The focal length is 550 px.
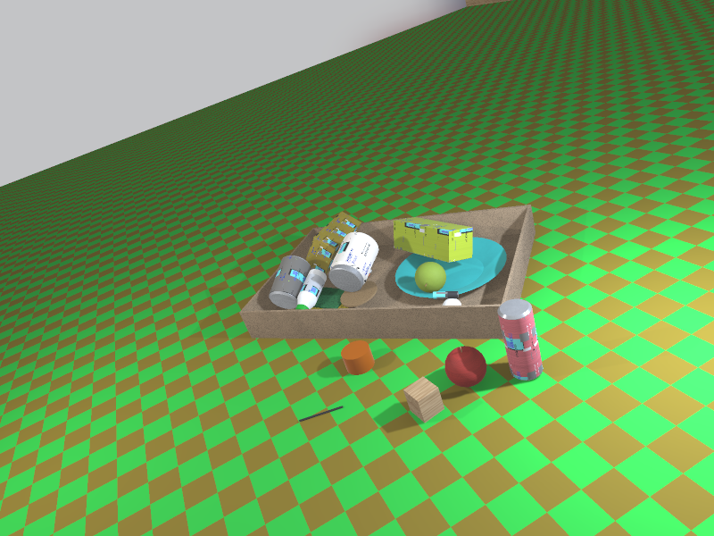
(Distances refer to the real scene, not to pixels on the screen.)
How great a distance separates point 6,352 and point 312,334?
1053mm

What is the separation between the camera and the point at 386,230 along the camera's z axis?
1.456 metres

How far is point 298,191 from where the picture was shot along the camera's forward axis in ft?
6.936

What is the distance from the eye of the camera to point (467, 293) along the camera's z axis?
46.01 inches

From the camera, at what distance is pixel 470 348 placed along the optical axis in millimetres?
919

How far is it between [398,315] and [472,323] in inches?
5.74

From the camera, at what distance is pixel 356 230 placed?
4.707ft

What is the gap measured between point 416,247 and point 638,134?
2.779 feet

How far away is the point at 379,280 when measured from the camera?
1330 mm

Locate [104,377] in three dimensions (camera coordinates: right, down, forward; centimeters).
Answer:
(-61.5, 26.7, 133.0)

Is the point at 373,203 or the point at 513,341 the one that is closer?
the point at 513,341

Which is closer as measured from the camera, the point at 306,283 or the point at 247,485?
the point at 247,485

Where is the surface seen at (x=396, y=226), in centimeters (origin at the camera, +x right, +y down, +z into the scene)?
(9.7, -10.2, 133.7)

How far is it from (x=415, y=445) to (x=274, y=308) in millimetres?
608

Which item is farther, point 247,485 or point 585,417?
point 247,485

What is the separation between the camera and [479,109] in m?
2.336

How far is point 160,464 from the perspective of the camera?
3.275 feet
